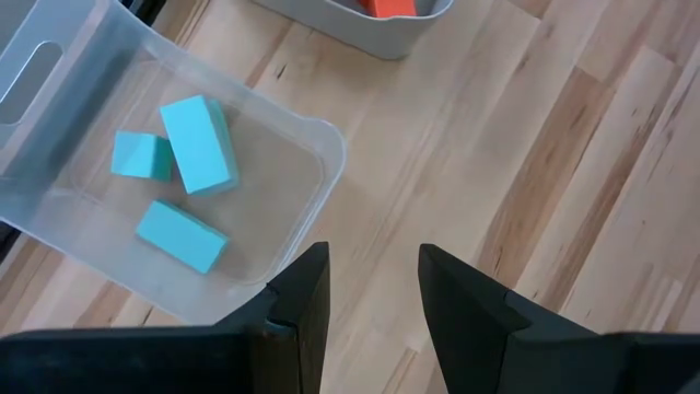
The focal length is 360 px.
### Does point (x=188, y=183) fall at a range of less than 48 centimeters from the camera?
Yes

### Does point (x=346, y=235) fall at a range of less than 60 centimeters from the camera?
Yes

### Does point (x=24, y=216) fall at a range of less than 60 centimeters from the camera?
Yes

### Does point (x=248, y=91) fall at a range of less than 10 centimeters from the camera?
No

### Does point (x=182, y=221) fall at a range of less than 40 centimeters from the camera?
Yes

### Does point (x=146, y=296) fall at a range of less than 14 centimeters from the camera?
No

